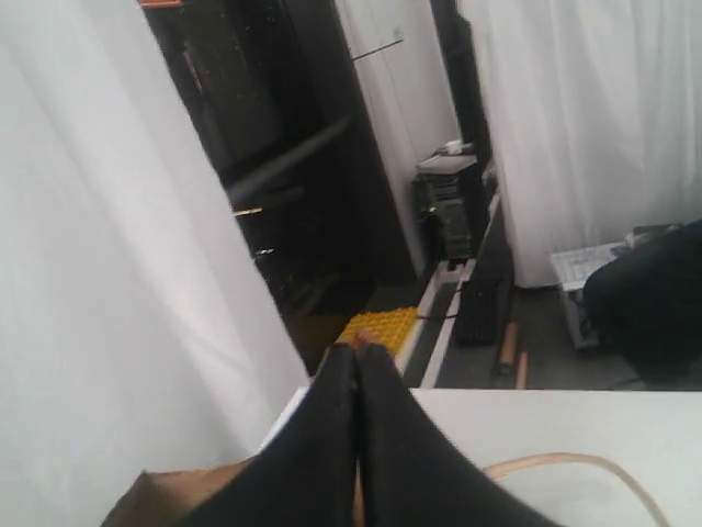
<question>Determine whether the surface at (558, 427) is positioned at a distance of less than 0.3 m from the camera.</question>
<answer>no</answer>
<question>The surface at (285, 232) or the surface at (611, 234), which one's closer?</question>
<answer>the surface at (611, 234)</answer>
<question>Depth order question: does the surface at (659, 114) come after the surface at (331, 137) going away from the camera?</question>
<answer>no</answer>
